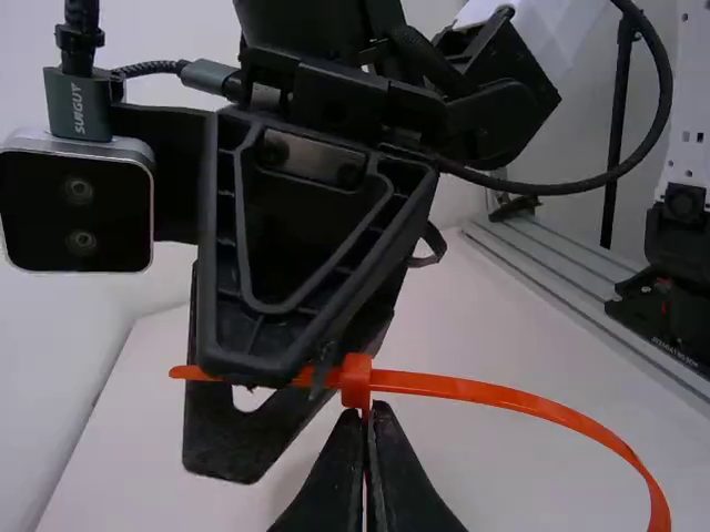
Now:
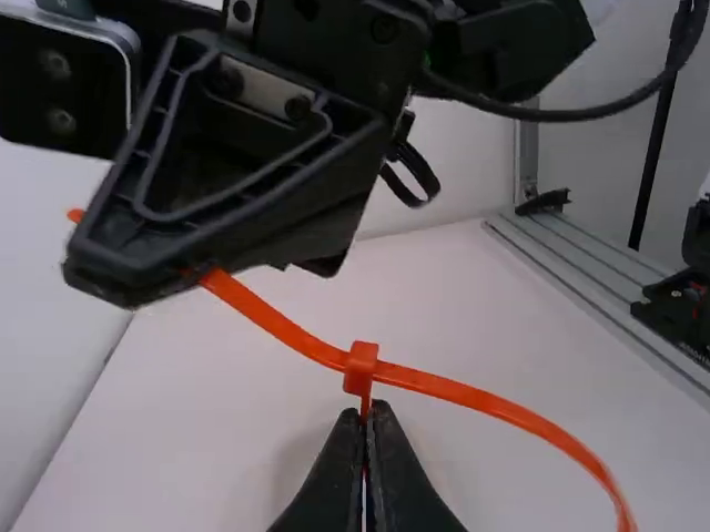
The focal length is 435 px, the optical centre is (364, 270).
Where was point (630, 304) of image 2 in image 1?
[604, 302]
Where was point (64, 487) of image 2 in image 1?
out of view
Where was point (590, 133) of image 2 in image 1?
[555, 137]
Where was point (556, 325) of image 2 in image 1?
[537, 329]
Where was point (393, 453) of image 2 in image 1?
on the gripper
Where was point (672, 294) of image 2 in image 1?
[642, 290]
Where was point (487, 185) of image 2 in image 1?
[460, 194]
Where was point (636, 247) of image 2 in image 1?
[607, 246]
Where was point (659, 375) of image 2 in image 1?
[638, 370]
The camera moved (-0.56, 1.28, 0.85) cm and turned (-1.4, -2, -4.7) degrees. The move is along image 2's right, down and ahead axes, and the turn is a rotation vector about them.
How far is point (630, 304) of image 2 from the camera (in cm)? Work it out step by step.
Match in image 1: (604, 302)
Lens distortion: small
With the camera's turn undone = (604, 302) rotated by (1.4, 2, 4.7) degrees = (621, 312)
Shift in x = 621 - 630 = -9 px, too small to triangulate
Estimated depth: about 51.1 cm
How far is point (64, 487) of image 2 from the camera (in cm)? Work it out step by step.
Match in image 1: out of view, so can't triangulate
Estimated depth: about 43.8 cm
